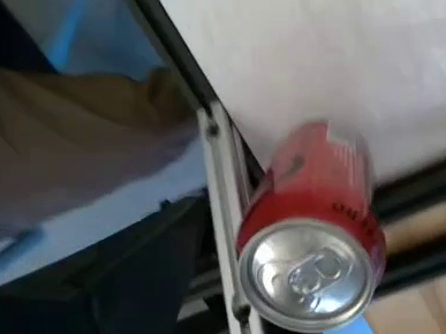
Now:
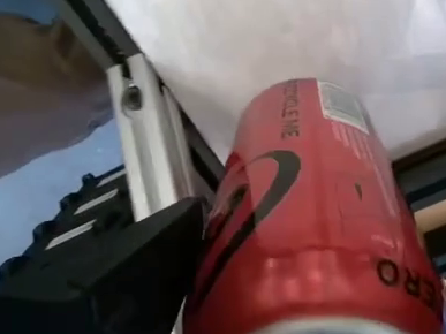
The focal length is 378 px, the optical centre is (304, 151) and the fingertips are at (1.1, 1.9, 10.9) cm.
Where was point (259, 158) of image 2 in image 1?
[288, 160]
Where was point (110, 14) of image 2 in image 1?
[202, 76]
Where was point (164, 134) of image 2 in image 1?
[232, 155]
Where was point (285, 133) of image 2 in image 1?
[301, 148]
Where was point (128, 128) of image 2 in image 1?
[209, 149]
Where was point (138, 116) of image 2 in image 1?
[216, 142]
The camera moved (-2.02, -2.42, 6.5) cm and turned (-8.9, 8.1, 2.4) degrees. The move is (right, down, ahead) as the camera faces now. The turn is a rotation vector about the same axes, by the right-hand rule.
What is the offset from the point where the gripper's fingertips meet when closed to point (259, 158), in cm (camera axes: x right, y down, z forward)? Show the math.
Match in image 1: (288, 160)
Lens distortion: small
With the camera's turn undone = (288, 160) rotated by (8.9, -8.1, -2.4) degrees = (232, 102)
Shift in y = 102 - 158 = -56 px
Pixels from centre = 102 - 151 = -49 px
Depth = (focal length * move down - pixels from centre * move ahead) / shift = (378 * (-2.42) - (-49) * 6.5) / (-56) = (-914.76 - (-318.5)) / (-56) = -596.26 / (-56) = 10.6 cm
Right of the camera = (x - centre x) * depth / focal length = (259 - 304) * 10.6 / 378 = -1.3 cm
Down from the camera = (y - centre y) * depth / focal length = (158 - 151) * 10.6 / 378 = 0.2 cm
Offset = (right, down, depth) - fingertips = (-1.3, 0.2, 10.6) - (1.1, 1.9, 10.9) = (-2.4, -1.7, -0.3) cm
If I closed now, would that point be between the fingertips? maybe
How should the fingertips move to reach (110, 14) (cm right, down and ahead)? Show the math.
Match in image 1: (202, 76)
Lens distortion: small, but the shift is too small to rely on once the turn is undone
Depth by eye: about 15.6 cm
Right of the camera = (x - centre x) * depth / focal length = (110 - 304) * 15.6 / 378 = -8.0 cm
Down from the camera = (y - centre y) * depth / focal length = (14 - 151) * 15.6 / 378 = -5.7 cm
Offset = (right, down, depth) - fingertips = (-8.0, -5.7, 15.6) - (1.1, 1.9, 10.9) = (-9.1, -7.6, 4.7) cm
If I closed now, would that point be between the fingertips? no
